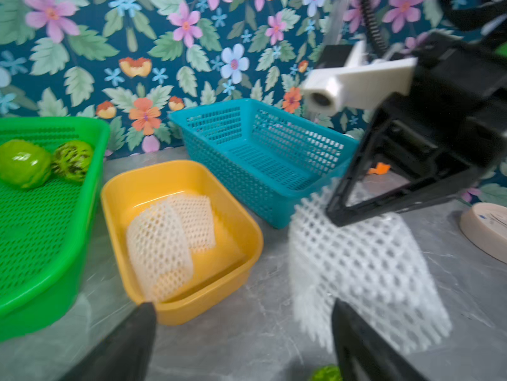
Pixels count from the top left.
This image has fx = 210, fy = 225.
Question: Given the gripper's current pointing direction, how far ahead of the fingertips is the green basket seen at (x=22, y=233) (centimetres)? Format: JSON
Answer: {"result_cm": 19.1}

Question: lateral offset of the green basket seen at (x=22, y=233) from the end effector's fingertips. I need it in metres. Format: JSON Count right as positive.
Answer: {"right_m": -0.332}

